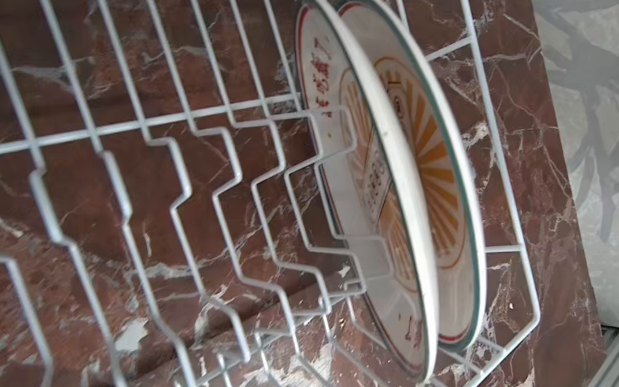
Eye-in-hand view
Query: I need to know which is nearer the camera, the spot at (x=467, y=272) or the spot at (x=255, y=115). Format: JSON
Result: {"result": "spot at (x=467, y=272)"}
Query: I need to know which is nearer the camera, the spot at (x=579, y=243) or the spot at (x=260, y=182). Format: JSON
Result: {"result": "spot at (x=260, y=182)"}
Query: Tell me the distance between the camera and the spot at (x=240, y=70). (Unit: m) Format: JSON
Result: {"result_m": 0.30}
Query: From where this photo was taken, how far away is the spot at (x=168, y=233)? (Unit: m) Format: JSON
Result: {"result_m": 0.27}
Query: Let me know the depth of the spot at (x=170, y=15). (Unit: m) Format: JSON
Result: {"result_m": 0.28}
